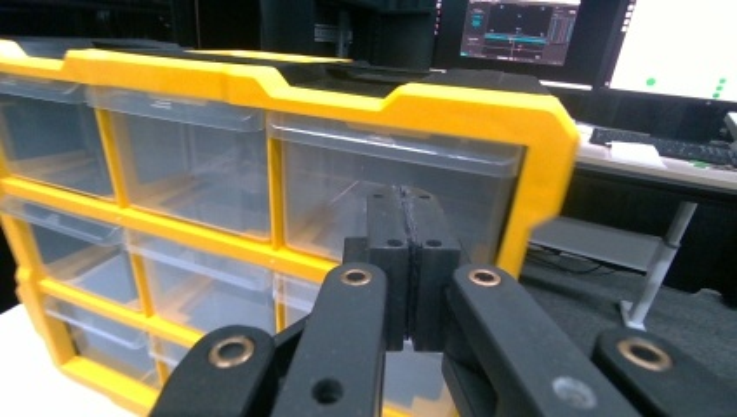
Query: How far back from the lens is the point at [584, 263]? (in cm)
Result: 191.9 centimetres
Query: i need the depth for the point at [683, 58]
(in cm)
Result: 119.2 centimetres
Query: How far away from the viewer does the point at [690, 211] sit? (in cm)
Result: 130.8 centimetres
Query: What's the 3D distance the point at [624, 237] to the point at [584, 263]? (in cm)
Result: 46.5 centimetres
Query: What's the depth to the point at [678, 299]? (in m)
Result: 1.654 metres
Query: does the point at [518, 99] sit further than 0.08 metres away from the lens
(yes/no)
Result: yes
